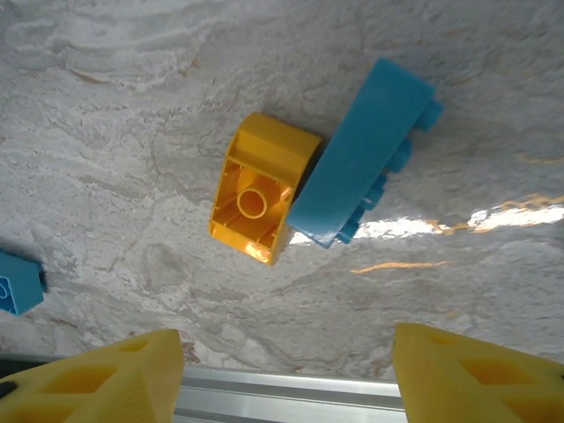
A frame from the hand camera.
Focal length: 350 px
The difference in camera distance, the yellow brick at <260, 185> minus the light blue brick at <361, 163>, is 0.028 m.
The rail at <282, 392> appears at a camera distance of 0.206 m.
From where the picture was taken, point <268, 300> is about 0.183 m away.
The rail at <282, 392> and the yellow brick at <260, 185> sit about 0.137 m from each other.
